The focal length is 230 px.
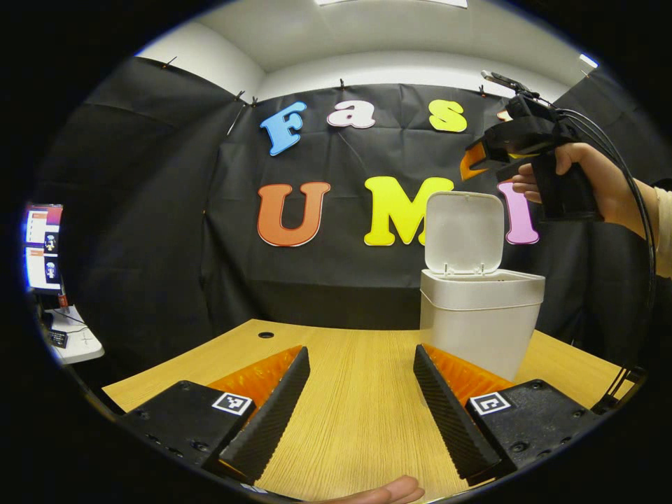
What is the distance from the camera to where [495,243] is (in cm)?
37.9

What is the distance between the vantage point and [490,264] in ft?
1.27

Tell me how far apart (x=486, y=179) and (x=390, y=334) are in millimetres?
762

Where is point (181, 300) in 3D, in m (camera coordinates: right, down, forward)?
(-0.614, 0.204, 0.707)

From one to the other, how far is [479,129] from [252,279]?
3.994ft

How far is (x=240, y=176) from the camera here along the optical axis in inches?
33.14

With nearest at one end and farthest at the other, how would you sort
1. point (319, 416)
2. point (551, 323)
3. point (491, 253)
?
point (319, 416), point (491, 253), point (551, 323)

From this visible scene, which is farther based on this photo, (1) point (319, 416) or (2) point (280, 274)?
(2) point (280, 274)

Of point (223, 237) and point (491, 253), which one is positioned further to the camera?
point (223, 237)

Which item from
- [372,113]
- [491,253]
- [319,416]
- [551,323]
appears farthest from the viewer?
[372,113]

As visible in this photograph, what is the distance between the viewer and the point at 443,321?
255 mm

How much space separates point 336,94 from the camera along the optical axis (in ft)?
2.79

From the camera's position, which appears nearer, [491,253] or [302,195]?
[491,253]

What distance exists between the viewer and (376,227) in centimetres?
76.5

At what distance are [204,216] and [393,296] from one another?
82.6 centimetres

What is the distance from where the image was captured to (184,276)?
732 mm

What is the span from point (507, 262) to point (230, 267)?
3.487 feet

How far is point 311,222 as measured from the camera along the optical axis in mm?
803

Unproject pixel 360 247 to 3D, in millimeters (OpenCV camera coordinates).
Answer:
(83, -18, 767)

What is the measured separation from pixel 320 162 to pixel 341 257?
0.43 meters

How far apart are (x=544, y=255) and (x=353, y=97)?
1177mm

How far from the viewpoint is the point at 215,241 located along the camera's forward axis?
82.4cm

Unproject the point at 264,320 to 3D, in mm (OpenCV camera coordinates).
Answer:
(-284, 293, 800)
